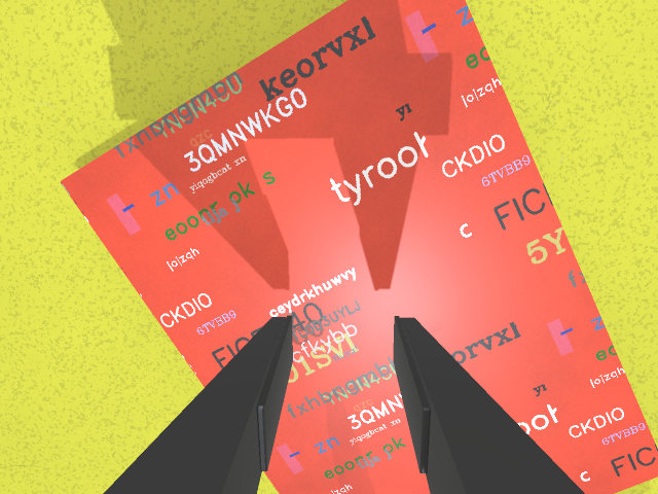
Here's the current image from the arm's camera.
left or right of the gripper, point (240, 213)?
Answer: Left, no doubt.
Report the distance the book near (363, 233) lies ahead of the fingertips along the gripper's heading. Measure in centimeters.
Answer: Something like 2.6cm.
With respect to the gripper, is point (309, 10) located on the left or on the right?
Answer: Confirmed: left.
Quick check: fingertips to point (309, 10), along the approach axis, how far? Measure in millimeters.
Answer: 38mm along the approach axis.
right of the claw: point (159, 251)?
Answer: no
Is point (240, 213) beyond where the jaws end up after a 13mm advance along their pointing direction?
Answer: yes
